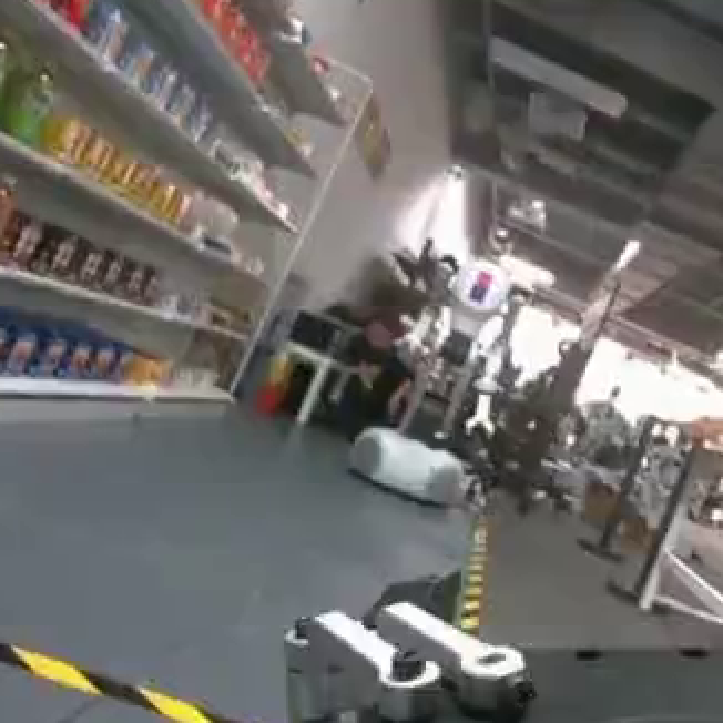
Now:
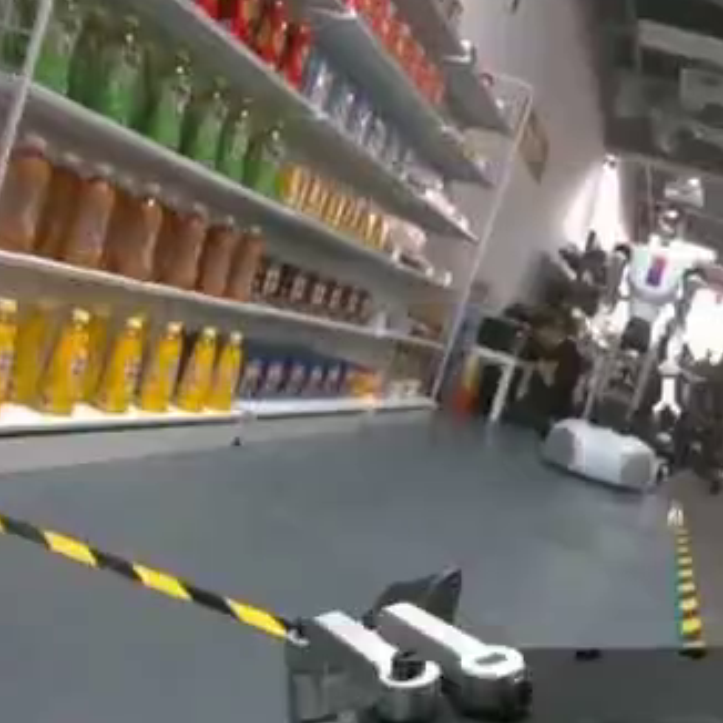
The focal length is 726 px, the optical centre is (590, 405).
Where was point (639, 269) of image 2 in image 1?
[465, 282]
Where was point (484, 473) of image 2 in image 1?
[274, 477]
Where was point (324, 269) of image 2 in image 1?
[102, 238]
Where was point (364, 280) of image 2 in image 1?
[154, 256]
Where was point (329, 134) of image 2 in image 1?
[118, 89]
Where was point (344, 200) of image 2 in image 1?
[134, 165]
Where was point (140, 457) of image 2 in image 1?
out of view
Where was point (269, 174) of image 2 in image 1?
[33, 120]
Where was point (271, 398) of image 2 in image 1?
[17, 374]
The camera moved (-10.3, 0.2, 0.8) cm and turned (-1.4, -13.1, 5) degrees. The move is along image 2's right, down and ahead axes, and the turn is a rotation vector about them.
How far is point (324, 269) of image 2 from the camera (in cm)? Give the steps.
Match in image 1: (102, 238)
Lens distortion: too large to triangulate
Estimated depth ≈ 277.6 cm
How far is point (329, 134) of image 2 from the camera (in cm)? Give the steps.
Match in image 1: (118, 89)
Lens distortion: too large to triangulate
Estimated depth ≈ 216.2 cm
